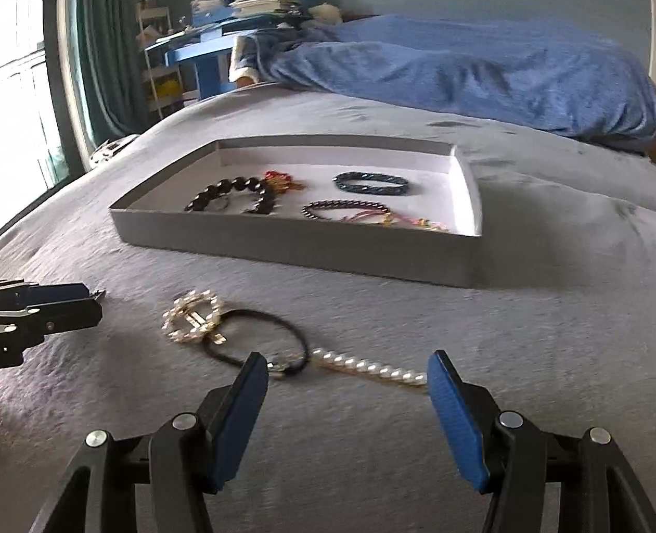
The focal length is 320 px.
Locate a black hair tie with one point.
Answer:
[260,340]

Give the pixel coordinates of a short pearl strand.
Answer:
[370,368]

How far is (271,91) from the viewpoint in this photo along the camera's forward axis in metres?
0.861

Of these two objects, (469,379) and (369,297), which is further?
(369,297)

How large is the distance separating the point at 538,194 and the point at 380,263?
0.803 ft

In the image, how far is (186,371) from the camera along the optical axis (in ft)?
0.477

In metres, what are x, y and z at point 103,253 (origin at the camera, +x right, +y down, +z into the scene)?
(-0.209, -0.014, 0.245)

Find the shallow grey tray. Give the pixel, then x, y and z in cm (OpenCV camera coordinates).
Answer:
(297, 251), at (-1.9, -0.9, 19.9)

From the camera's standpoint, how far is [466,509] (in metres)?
0.085

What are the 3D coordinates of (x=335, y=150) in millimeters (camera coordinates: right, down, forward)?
(7, -129, 341)

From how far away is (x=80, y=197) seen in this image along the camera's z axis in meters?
0.363

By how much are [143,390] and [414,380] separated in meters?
0.134

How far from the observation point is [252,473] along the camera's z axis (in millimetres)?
104

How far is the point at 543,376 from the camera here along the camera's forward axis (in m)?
0.126

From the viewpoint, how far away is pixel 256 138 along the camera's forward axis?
14.06 inches

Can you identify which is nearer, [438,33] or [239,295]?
[239,295]

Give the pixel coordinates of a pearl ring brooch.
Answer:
(193, 324)

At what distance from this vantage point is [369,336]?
16.0 centimetres

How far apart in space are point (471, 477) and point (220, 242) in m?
0.199

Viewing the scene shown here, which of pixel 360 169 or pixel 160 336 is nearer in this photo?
pixel 160 336

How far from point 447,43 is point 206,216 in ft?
3.374
